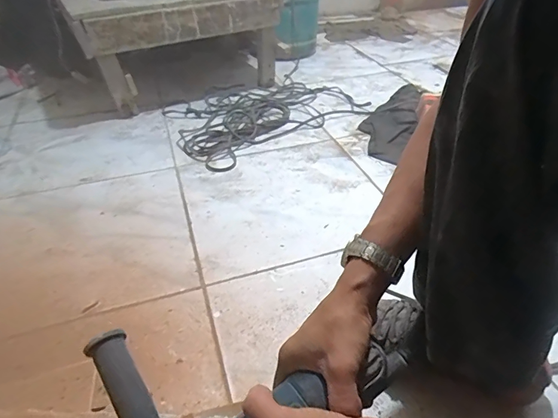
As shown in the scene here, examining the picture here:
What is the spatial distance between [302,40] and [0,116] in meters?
0.949

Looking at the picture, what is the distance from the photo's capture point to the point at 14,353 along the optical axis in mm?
596

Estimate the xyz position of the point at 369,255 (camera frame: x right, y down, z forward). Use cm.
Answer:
(8.9, 4.6, 40.2)

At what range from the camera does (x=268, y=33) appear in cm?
121.8

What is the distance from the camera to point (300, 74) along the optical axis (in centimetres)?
137.3

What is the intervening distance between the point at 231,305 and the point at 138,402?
0.861 feet

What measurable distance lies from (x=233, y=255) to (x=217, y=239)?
0.171 feet

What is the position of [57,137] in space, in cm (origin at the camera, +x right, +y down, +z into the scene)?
(-53.9, -17.5, 105.5)

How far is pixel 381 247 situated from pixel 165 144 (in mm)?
760

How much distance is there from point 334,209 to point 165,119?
0.560m

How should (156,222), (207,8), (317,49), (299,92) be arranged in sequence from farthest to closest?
(317,49) → (299,92) → (207,8) → (156,222)

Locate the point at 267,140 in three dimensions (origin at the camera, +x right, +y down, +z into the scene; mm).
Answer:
(-28, -174, 1047)

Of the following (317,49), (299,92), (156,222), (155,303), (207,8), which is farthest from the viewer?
(317,49)

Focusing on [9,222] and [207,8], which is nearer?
[9,222]

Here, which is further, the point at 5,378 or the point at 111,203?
the point at 111,203

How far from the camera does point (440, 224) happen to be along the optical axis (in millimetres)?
342

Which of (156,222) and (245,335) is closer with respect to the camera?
(245,335)

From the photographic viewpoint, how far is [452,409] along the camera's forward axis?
500 millimetres

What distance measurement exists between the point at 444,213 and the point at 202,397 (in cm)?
38.8

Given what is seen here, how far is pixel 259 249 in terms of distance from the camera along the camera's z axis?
0.744 m

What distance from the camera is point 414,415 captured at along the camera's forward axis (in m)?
0.502

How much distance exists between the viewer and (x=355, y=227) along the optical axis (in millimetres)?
782

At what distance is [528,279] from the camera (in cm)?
34.2
